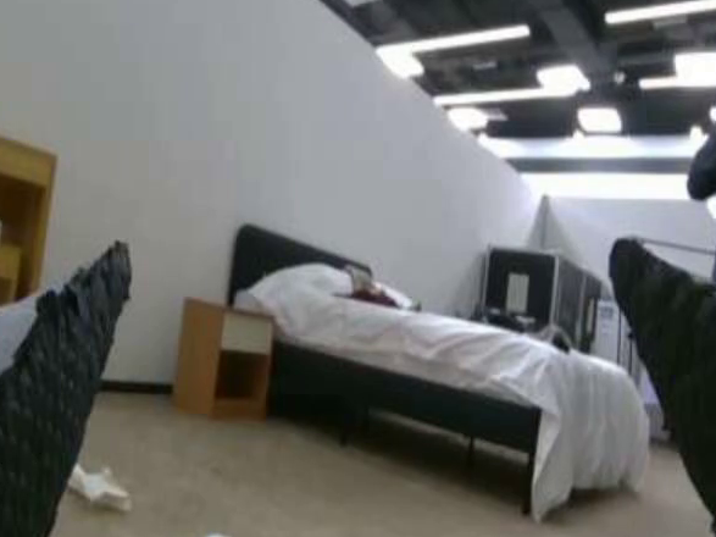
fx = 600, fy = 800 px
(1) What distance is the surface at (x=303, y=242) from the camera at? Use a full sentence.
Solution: The distance between the lens and the surface at (x=303, y=242) is 411.0 cm.
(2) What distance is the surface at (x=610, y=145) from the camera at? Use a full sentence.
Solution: The distance between the lens and the surface at (x=610, y=145) is 798.1 cm.
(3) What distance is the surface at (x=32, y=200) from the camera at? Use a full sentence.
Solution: The distance between the lens and the surface at (x=32, y=200) is 229.5 cm.
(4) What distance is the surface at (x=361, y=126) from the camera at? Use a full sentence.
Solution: The distance between the lens and the surface at (x=361, y=126) is 457.2 cm.
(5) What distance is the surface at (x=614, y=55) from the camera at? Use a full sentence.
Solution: The distance between the lens and the surface at (x=614, y=55) is 743.7 cm.
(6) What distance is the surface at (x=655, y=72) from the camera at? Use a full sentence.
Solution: The distance between the lens and the surface at (x=655, y=72) is 751.6 cm.
